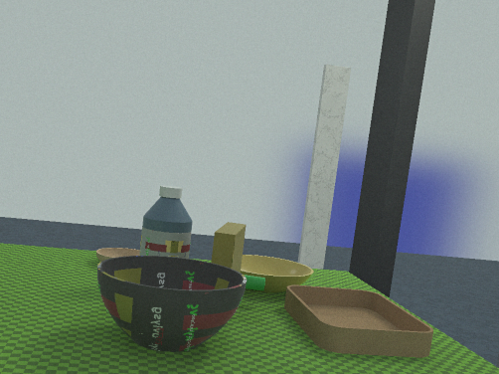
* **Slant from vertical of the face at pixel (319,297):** 0°
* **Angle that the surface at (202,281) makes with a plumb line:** 17°
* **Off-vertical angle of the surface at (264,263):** 36°
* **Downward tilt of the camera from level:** 4°
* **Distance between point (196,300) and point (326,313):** 29 centimeters
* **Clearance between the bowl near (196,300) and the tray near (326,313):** 10 centimeters
